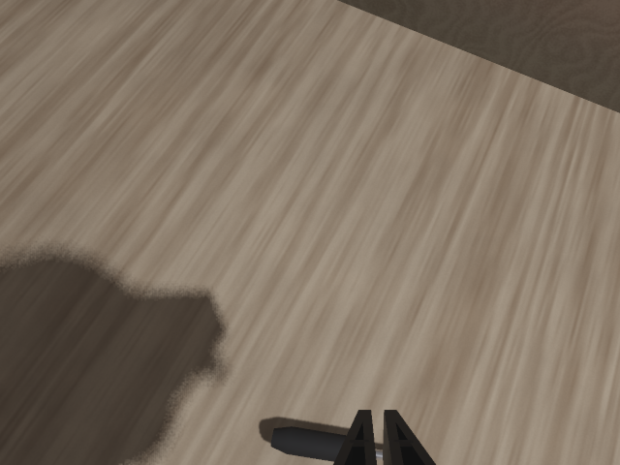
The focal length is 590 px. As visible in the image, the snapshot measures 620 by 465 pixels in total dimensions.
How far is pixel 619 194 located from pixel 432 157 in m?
0.107

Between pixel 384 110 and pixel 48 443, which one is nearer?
pixel 48 443

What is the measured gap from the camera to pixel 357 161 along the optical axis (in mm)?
318

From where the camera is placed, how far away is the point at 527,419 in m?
0.255

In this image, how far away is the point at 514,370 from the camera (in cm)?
26.6

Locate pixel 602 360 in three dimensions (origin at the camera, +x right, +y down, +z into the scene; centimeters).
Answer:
(13.9, 6.1, 27.0)

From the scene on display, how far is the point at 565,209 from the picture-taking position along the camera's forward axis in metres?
0.310

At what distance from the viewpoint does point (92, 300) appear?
0.273 meters

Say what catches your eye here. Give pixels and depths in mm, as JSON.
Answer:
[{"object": "plug", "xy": [310, 443], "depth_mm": 236}]

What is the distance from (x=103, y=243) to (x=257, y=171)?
8.4cm

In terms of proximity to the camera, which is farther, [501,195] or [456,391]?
[501,195]

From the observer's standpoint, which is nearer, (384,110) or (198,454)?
(198,454)

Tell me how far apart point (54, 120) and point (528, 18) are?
11.55 inches

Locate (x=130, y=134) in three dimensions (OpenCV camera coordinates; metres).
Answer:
(-0.095, -0.052, 0.319)

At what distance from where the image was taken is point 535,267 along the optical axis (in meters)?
0.292

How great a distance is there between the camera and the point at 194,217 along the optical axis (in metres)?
0.296

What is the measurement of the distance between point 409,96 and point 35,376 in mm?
241

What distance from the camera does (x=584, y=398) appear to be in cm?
26.1
